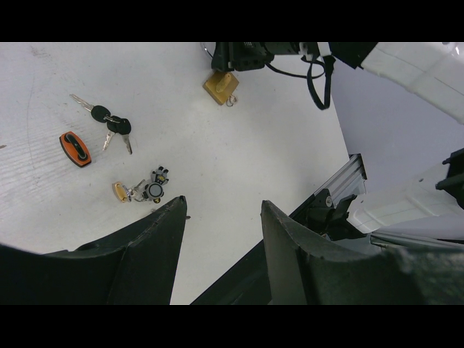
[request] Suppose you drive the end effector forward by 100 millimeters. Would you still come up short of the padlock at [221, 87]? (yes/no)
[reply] yes
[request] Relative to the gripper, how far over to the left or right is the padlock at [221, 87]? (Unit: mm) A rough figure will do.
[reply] left 16
